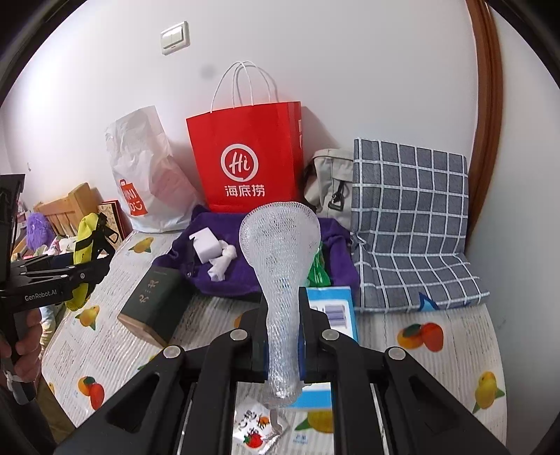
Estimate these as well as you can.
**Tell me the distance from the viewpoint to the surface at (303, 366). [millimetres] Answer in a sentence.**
The camera is separated from the surface at (303, 366) by 66 mm.

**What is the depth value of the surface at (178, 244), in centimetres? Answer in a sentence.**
The range from the camera to the surface at (178, 244) is 42.2 cm.

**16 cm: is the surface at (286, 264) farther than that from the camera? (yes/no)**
no

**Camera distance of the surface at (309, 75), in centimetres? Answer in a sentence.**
The surface at (309, 75) sits 38.3 cm from the camera.

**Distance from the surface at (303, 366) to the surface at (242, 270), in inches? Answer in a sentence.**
Measured point to point, the surface at (242, 270) and the surface at (303, 366) are 13.3 in apart.

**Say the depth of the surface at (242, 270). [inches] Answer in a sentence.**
The surface at (242, 270) is at a depth of 15.5 in.

